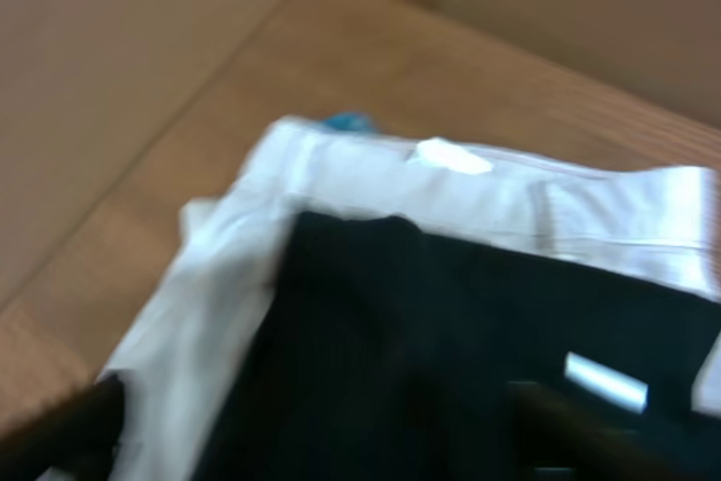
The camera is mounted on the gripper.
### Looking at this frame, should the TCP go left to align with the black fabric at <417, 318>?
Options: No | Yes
No

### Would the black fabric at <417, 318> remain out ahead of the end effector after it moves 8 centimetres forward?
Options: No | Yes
No

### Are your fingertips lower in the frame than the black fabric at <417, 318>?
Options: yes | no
yes

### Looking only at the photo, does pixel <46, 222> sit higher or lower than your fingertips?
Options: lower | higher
higher

